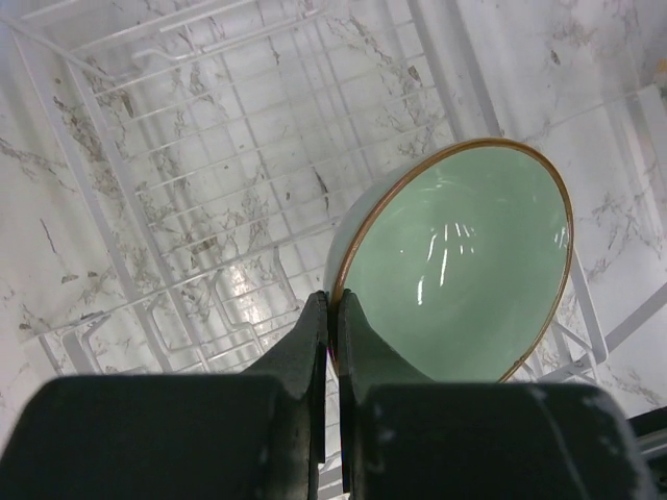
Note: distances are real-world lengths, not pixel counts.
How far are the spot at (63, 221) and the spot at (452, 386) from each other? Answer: Approx. 416mm.
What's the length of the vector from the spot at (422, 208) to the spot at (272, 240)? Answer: Approx. 219mm.
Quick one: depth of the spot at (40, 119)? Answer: Approx. 349mm.
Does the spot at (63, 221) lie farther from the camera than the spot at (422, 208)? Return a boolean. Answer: True
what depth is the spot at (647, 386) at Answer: Approx. 404mm.
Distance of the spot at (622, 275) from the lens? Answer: Approx. 389mm.
